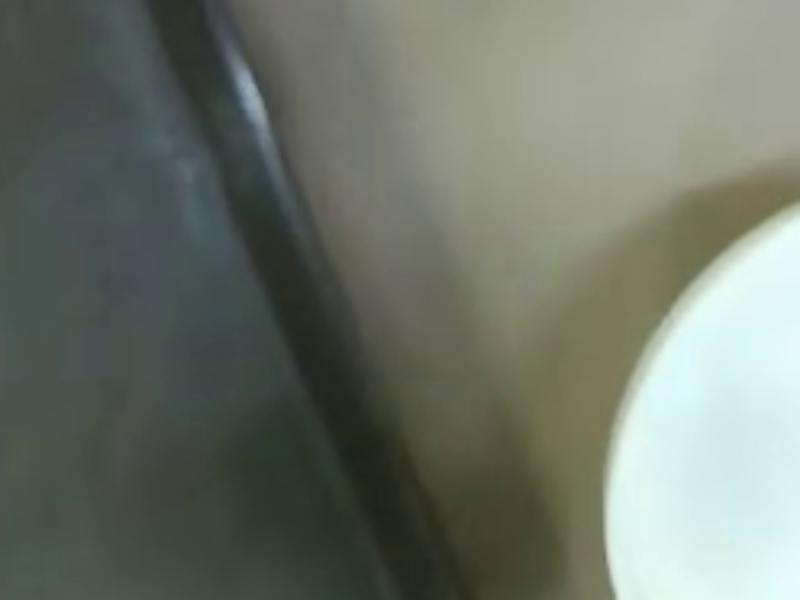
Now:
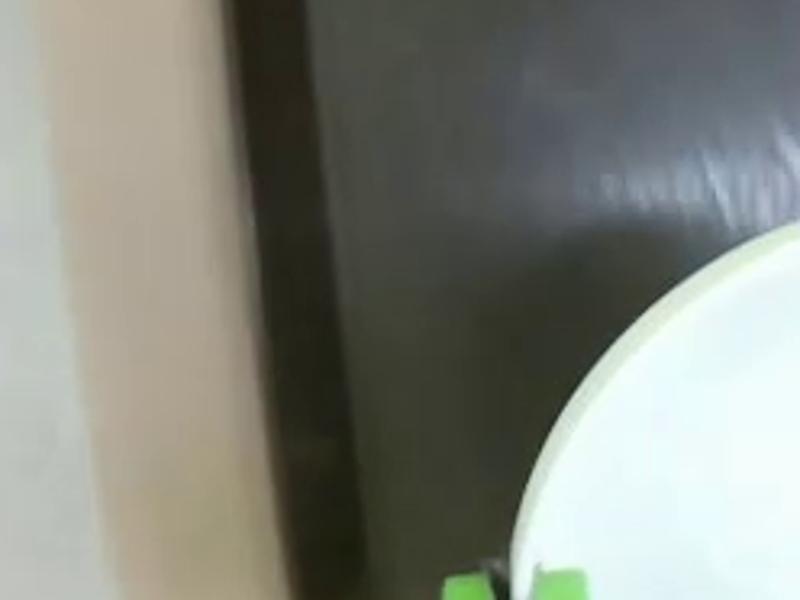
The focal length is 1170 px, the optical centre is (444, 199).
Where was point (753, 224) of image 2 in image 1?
out of view
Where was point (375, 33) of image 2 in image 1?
out of view
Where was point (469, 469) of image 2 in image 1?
out of view
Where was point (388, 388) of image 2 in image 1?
out of view
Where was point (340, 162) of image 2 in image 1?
out of view
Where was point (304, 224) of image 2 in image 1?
out of view
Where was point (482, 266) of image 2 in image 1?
out of view
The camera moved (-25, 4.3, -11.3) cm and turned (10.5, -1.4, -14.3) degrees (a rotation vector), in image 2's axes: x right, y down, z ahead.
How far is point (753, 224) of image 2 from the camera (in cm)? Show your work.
Same point in image 1: out of view, so can't triangulate
Depth ≈ 32.3 cm
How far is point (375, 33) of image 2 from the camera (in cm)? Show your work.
Same point in image 1: out of view, so can't triangulate
Depth ≈ 31.4 cm
